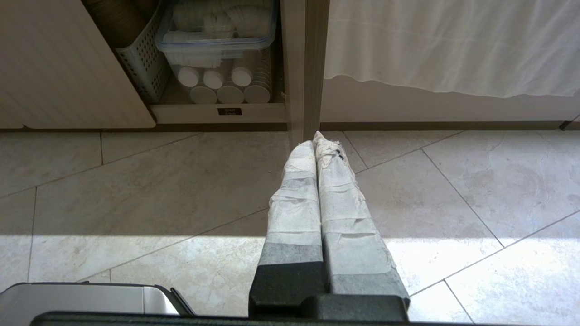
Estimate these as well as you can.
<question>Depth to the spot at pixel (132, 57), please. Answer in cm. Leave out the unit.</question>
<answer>78.4</answer>
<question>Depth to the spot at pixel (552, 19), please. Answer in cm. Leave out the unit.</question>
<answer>60.9</answer>
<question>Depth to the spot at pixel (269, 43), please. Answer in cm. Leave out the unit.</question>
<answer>72.5</answer>
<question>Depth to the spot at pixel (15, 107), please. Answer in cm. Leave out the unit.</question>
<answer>84.5</answer>
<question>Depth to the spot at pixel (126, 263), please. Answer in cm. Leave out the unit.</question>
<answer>73.3</answer>
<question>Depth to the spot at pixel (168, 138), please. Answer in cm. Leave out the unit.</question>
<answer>95.9</answer>
